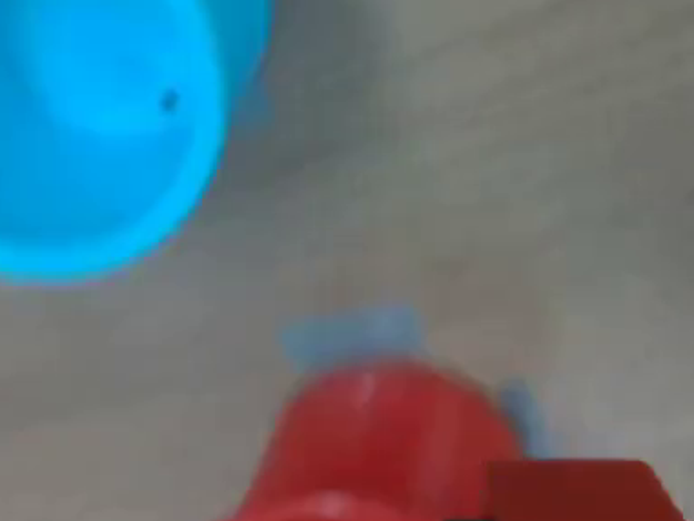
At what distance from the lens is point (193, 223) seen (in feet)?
1.059

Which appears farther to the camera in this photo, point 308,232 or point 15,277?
point 15,277

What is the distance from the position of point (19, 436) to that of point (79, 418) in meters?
0.025

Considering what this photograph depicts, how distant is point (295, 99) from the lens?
0.969ft

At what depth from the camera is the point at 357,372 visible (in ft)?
1.075

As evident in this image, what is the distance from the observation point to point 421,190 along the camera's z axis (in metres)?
0.303

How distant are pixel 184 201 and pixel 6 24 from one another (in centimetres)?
9.3

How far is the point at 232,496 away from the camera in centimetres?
37.7

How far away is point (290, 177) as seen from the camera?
1.013 ft

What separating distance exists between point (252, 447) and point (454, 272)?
0.316 feet

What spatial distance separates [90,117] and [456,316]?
0.384 feet

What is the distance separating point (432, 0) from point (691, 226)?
0.091 m

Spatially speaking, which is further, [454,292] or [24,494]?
[24,494]

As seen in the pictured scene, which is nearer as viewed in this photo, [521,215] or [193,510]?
[521,215]

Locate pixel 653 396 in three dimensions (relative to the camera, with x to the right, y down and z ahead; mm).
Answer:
(88, 39, 324)

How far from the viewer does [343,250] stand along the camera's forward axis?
1.043 feet

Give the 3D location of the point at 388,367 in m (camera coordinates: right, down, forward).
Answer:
(0.012, 0.031, 0.327)

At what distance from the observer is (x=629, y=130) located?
283mm

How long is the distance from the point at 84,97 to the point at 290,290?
0.266 feet

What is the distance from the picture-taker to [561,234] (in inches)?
11.89

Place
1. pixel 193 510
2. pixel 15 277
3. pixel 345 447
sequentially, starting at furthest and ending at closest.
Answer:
pixel 193 510
pixel 15 277
pixel 345 447

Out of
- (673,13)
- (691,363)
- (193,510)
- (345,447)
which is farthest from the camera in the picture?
(193,510)

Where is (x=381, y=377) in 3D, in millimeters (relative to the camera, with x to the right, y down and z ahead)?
(10, 34, 321)
